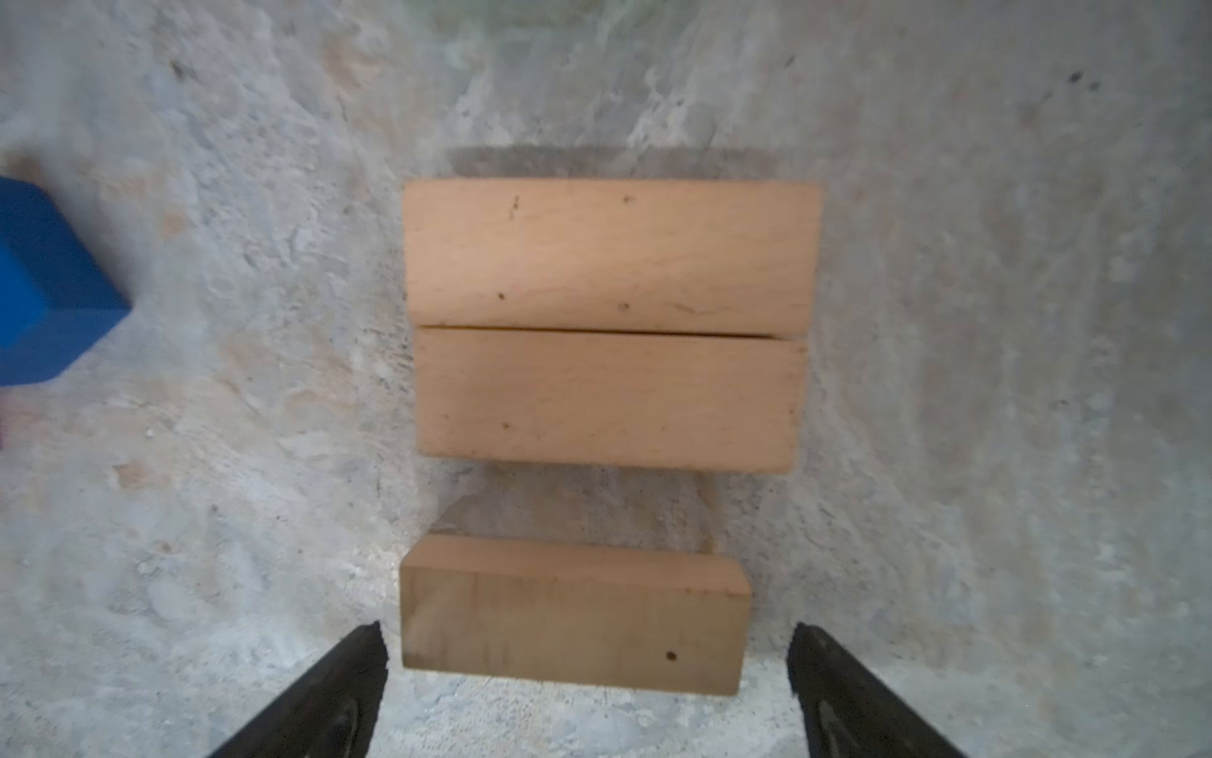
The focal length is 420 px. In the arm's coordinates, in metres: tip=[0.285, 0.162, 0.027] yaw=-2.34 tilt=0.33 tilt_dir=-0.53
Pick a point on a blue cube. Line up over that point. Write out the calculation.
Blue cube: at (77, 319)
Where the gripper would land: (579, 652)
Gap right in the image ≈ -0.105 m
Gap up in the image ≈ 0.068 m
Image right, in the arm's axes = (cos(yaw), sin(yaw)) = (cos(-2.34), sin(-2.34)) = (-0.696, -0.718)
Image up, in the arm's axes = (-sin(yaw), cos(yaw)) = (0.718, -0.696)
Move = gap right × image right + gap up × image up = -0.105 × (-0.696, -0.718) + 0.068 × (0.718, -0.696) = (0.122, 0.028) m
Target = tip + move = (0.285, 0.162) + (0.122, 0.028) = (0.407, 0.190) m
Length of the move = √(0.122² + 0.028²) = 0.125 m
Already lined up (within 0.02 m)? 0.125 ≥ 0.02, so no
